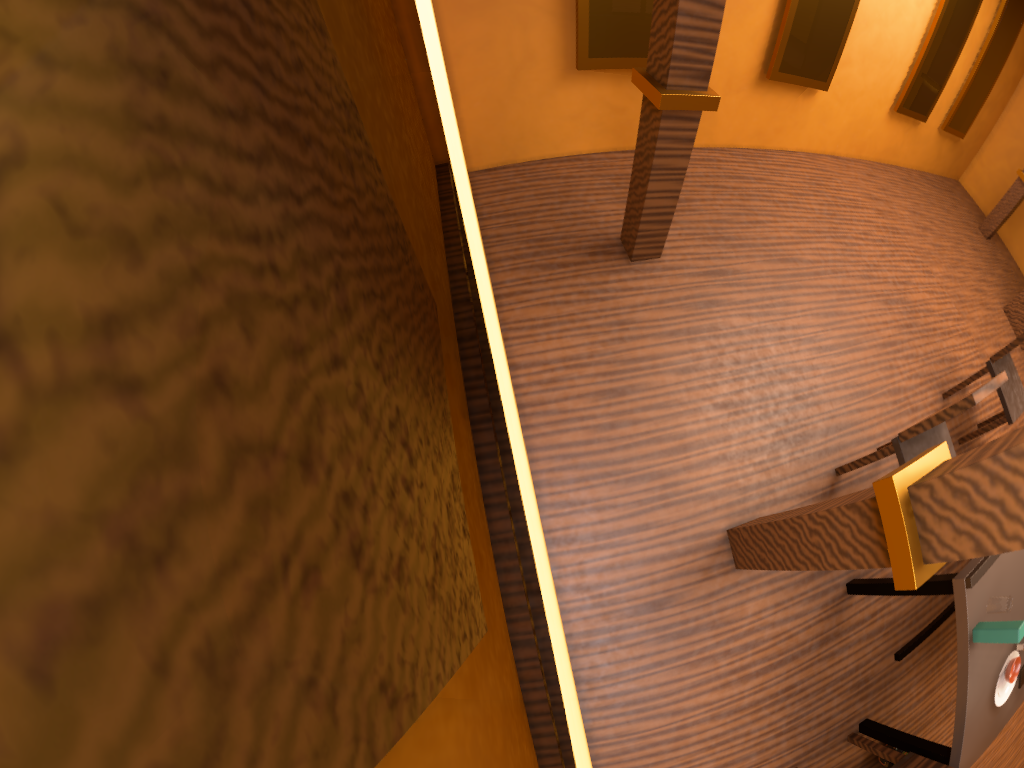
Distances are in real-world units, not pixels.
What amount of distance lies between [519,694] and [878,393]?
7.658ft

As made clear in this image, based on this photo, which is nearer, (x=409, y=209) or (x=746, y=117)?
(x=409, y=209)

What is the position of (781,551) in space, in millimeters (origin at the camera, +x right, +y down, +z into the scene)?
(893, 555, 1046)

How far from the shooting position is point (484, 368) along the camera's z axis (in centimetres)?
185.3

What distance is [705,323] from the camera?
6.082ft

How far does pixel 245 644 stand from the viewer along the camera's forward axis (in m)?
0.15

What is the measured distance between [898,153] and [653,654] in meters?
5.03

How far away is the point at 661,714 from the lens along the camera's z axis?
46.18 inches

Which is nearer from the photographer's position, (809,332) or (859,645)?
(859,645)

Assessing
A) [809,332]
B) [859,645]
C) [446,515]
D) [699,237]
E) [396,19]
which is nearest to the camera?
[446,515]

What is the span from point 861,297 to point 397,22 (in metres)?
3.13

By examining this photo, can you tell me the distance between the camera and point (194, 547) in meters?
0.14

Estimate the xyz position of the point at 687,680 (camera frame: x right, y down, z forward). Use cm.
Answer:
(71.7, 121.1, 122.3)

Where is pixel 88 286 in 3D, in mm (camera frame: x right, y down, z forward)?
(-183, -42, 101)

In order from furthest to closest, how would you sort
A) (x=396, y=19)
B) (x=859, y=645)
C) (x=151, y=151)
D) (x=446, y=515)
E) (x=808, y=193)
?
(x=808, y=193)
(x=396, y=19)
(x=859, y=645)
(x=446, y=515)
(x=151, y=151)

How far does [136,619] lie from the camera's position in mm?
92

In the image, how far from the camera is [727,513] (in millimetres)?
1489

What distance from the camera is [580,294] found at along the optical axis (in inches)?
77.72

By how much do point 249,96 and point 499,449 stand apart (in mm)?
1565

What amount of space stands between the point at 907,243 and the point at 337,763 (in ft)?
13.43

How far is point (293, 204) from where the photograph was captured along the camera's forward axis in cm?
32.2

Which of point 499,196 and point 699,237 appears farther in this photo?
point 499,196

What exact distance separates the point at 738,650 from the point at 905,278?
279.9 centimetres
